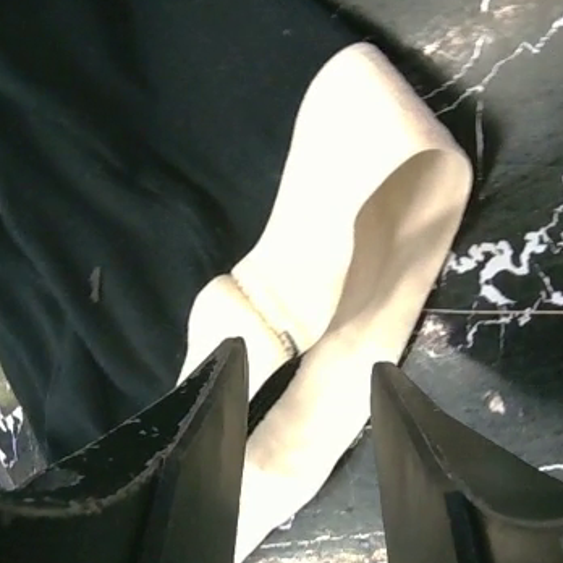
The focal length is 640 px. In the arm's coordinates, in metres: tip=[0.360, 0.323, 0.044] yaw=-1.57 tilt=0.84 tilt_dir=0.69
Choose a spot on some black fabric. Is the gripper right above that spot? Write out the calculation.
Black fabric: at (130, 68)
Spot straight below the gripper: (356, 343)
Error right in the image ≈ -0.076 m
Error up in the image ≈ 0.072 m
Image right, in the arm's axes = (cos(yaw), sin(yaw)) = (cos(-1.57), sin(-1.57)) = (0.001, -1.000)
Image up, in the arm's axes = (-sin(yaw), cos(yaw)) = (1.000, 0.001)
Move = error right * image right + error up * image up = -0.076 * (0.001, -1.000) + 0.072 * (1.000, 0.001) = (0.072, 0.076) m
Goal = tip + move = (0.360, 0.323) + (0.072, 0.076) = (0.432, 0.399) m
Distance to move = sqrt(0.072^2 + 0.076^2) = 0.105 m
Lined up (within 0.02 m)? 0.105 >= 0.02, so no
